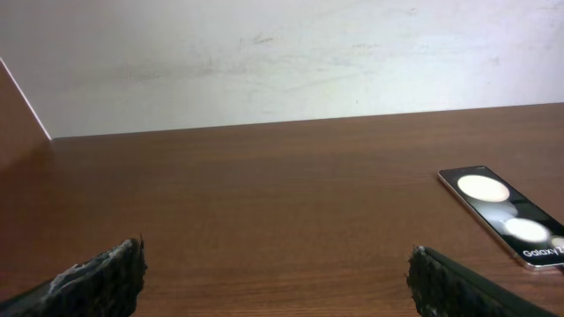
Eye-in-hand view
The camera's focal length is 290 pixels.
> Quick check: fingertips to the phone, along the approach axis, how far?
Approx. 0.166 meters
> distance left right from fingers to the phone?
0.261 meters to the right
